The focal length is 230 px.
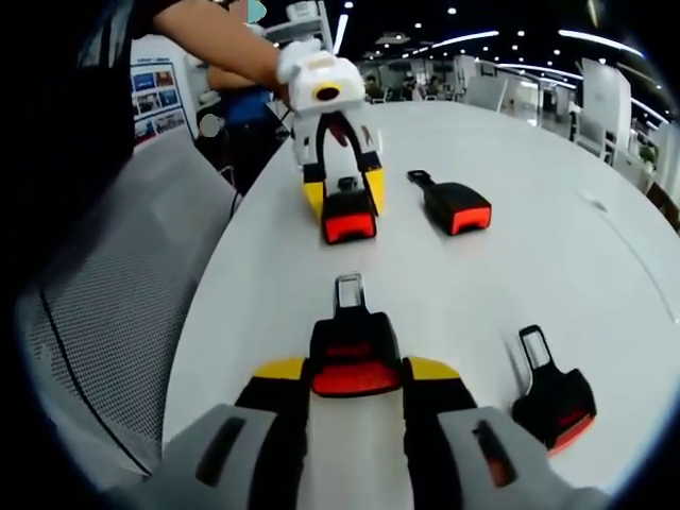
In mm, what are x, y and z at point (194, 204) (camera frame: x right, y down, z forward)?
(-236, -86, 278)

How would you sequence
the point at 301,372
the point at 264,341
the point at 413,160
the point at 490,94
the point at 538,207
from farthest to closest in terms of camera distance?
the point at 490,94
the point at 413,160
the point at 538,207
the point at 264,341
the point at 301,372

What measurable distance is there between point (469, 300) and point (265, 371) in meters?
0.140

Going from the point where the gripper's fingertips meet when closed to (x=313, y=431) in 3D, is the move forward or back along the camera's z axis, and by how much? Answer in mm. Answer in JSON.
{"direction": "back", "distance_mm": 26}

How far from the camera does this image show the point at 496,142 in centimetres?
41.0

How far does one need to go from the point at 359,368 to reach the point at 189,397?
0.140 m

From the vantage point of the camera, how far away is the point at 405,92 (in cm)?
439.5

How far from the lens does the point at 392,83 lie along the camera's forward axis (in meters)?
4.376

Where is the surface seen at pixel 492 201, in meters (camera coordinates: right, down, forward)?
(0.177, -0.073, 0.229)

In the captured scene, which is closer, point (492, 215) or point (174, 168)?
point (492, 215)

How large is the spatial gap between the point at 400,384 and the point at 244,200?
1.208 feet

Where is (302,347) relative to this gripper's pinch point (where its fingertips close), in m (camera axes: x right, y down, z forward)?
(-0.036, -0.002, 0.018)

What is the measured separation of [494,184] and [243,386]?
368 millimetres

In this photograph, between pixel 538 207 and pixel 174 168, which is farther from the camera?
pixel 174 168

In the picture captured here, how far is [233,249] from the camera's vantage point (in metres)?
0.248

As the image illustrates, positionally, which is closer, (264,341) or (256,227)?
(264,341)

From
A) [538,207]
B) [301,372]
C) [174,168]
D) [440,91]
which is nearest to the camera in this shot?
[301,372]

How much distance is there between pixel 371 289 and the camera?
17.0 cm

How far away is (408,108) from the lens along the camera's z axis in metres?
0.924

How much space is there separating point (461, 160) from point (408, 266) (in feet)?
0.905

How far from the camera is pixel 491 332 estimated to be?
12.3 cm

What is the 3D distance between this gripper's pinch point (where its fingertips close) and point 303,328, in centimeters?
4.8

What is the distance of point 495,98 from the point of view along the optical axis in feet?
2.899

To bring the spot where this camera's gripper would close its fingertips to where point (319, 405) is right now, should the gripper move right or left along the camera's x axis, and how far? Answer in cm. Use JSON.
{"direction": "left", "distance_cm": 2.1}

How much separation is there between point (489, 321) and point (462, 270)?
0.165 feet

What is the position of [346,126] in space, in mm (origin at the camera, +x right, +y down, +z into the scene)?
(-2, -151, 223)

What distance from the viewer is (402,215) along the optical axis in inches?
9.21
